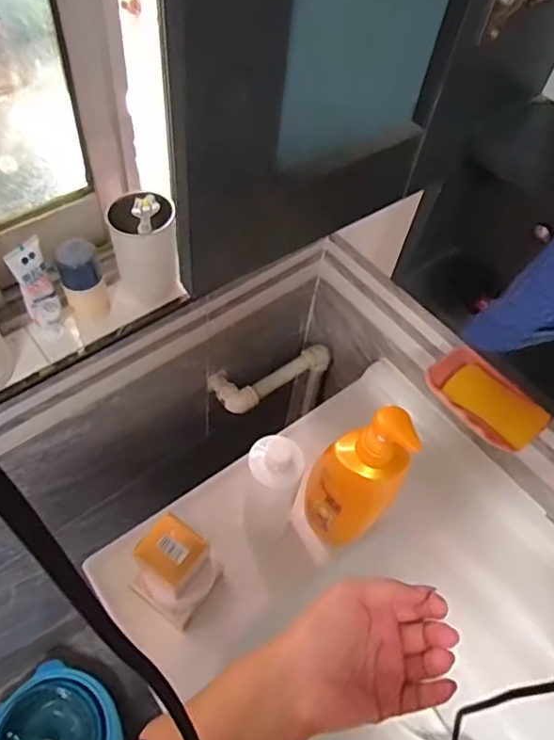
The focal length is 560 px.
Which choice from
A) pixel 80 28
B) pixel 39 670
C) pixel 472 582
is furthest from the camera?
pixel 39 670

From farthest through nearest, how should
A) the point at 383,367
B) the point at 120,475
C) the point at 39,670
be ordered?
1. the point at 39,670
2. the point at 120,475
3. the point at 383,367

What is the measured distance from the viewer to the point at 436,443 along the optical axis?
0.779 metres

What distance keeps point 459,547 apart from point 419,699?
0.409 m

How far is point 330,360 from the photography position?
0.970 metres

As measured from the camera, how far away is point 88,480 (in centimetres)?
86.5

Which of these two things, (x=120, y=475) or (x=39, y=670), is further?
(x=39, y=670)

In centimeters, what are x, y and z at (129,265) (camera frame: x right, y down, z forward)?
(-18.1, -12.9, 66.4)

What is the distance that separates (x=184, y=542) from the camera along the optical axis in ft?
1.829

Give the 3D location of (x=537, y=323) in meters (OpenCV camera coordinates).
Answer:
(0.159, -0.029, 0.360)

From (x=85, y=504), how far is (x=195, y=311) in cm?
41.4

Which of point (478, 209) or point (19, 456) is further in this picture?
point (19, 456)

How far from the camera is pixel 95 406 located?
72.0 centimetres

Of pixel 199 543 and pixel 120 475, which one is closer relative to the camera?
pixel 199 543

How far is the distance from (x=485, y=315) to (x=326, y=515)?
349mm

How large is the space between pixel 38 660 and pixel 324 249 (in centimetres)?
122.2

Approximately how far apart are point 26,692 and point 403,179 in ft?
4.442

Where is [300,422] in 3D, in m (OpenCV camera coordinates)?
(0.031, 0.073, 0.800)

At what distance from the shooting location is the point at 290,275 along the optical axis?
81.5 cm

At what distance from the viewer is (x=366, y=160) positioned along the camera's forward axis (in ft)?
1.225

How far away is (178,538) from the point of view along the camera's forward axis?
1.830 feet

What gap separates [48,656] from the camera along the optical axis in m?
1.347

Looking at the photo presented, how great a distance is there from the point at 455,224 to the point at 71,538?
0.788 metres
